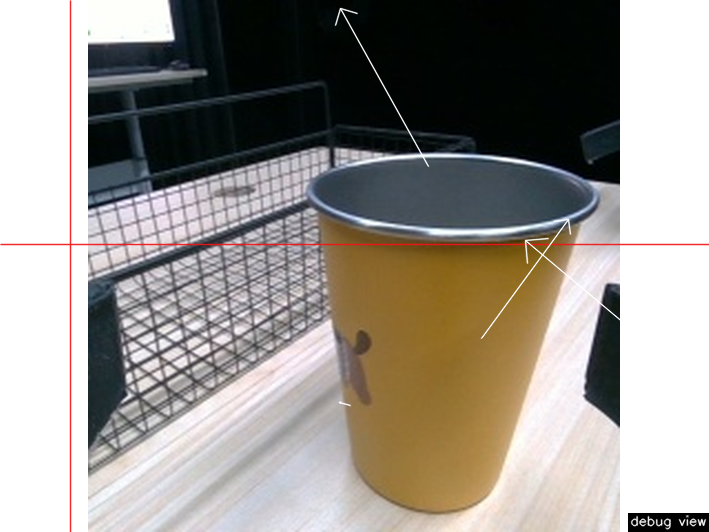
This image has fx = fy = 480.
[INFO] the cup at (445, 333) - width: 2.6 inches
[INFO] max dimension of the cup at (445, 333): 4.9 inches
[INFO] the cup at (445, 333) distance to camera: 5.1 inches
